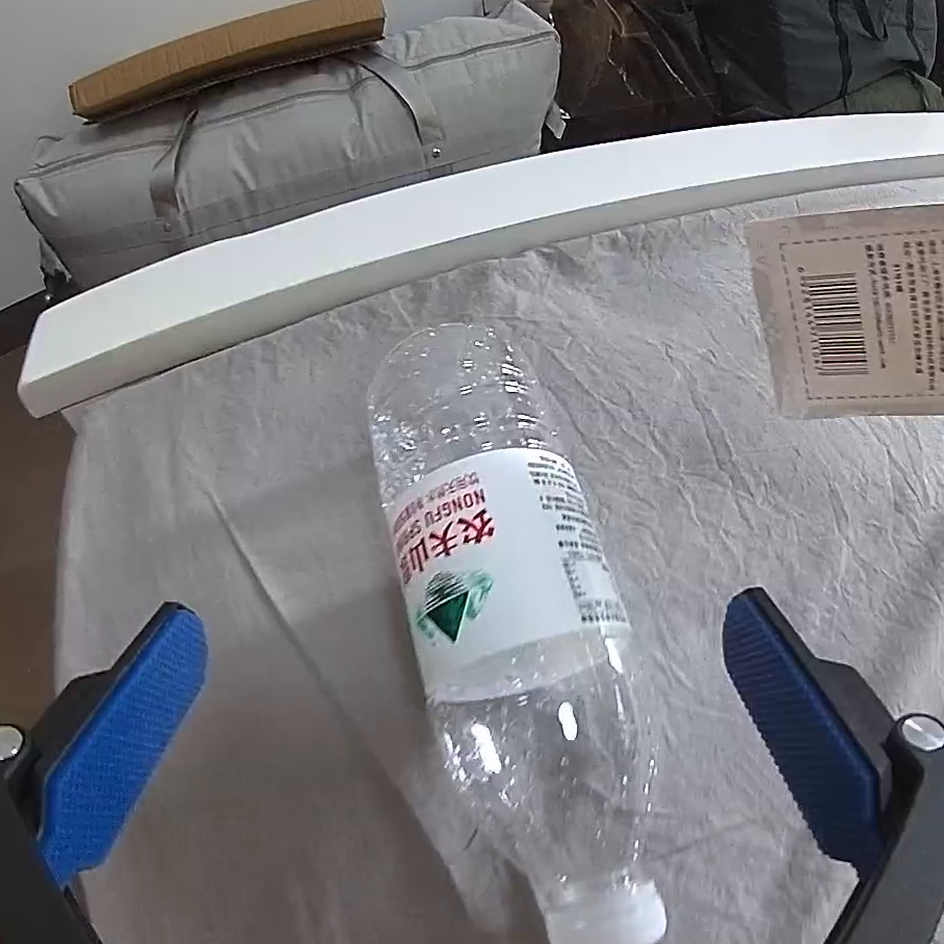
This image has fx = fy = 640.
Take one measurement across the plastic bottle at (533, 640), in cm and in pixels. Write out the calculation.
Physical size: about 5.8 cm
Edge pixels: (420, 667), (627, 618)
Apparent size = sqrt((627 - 420)^2 + (667 - 618)^2) = 213 px
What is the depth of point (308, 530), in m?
0.24
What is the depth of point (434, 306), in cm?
30.3
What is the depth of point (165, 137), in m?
0.64
